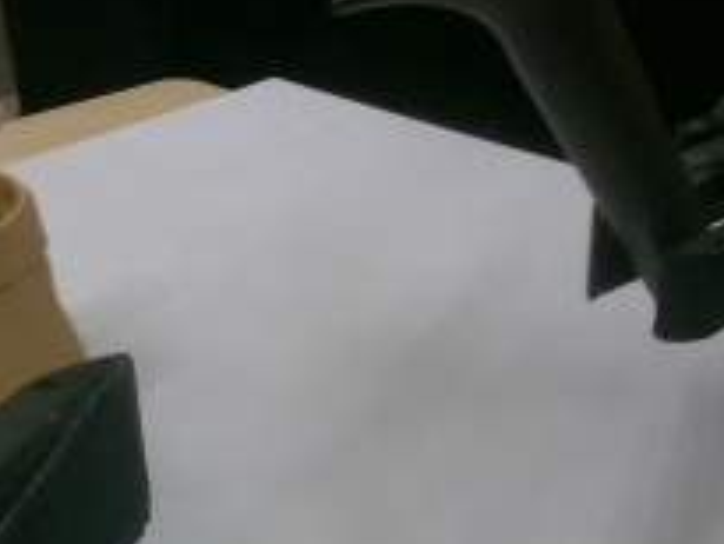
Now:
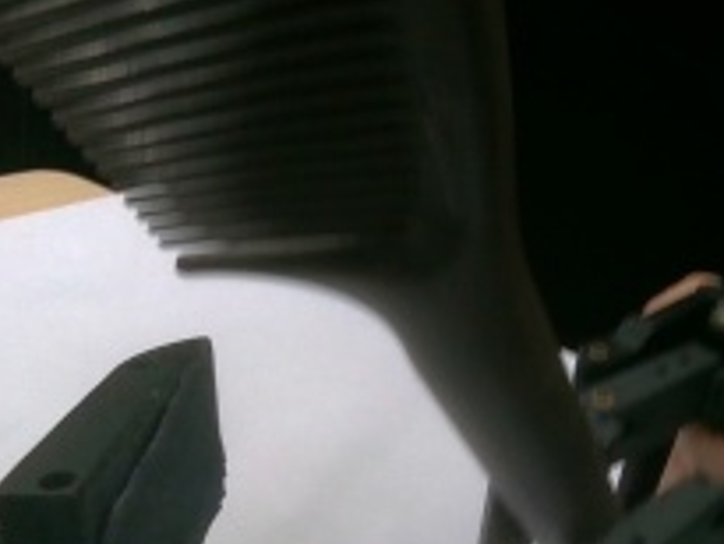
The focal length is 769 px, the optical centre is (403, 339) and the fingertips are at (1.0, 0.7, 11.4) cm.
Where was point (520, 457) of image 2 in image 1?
[608, 155]
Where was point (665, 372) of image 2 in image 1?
out of view
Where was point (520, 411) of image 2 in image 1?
[596, 96]
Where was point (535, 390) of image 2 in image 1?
[606, 77]
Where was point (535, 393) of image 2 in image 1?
[606, 80]
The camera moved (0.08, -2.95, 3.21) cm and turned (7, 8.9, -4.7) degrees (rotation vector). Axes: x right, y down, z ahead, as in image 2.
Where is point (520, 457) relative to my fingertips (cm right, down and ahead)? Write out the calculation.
Same point in image 1: (608, 155)
Lens distortion: small
With the camera's turn undone = (608, 155) rotated by (-7, -8.9, 4.7) degrees = (491, 268)
Shift in y = 268 - 457 = -189 px
Pixels from centre = 268 - 339 = -71 px
Depth = (focal length · move down - pixels from centre · move ahead) / shift = (769 · (-2.95) - (-71) · 3.21) / (-189) = (-2268.55 - (-227.91)) / (-189) = -2040.64 / (-189) = 10.8 cm
Right of the camera = (x - centre x) · depth / focal length = (520 - 403) · 10.8 / 769 = 1.6 cm
Down from the camera = (y - centre y) · depth / focal length = (457 - 339) · 10.8 / 769 = 1.7 cm
From the fingertips = (right, down, depth) - fingertips = (1.6, 1.7, 10.8) - (1.0, 0.7, 11.4) = (0.6, 1.0, -0.6) cm
Between the fingers? yes
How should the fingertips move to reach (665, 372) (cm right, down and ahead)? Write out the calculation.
Same point in image 1: out of view, so can't triangulate
Depth by eye ≈ 19.2 cm
Right of the camera = (x - centre x) · depth / focal length = (665 - 403) · 19.2 / 769 = 6.5 cm
Down from the camera = (y - centre y) · depth / focal length = (372 - 339) · 19.2 / 769 = 0.8 cm
From the fingertips = (right, down, depth) - fingertips = (6.5, 0.8, 19.2) - (1.0, 0.7, 11.4) = (5.5, 0.1, 7.8) cm
Between the fingers? no
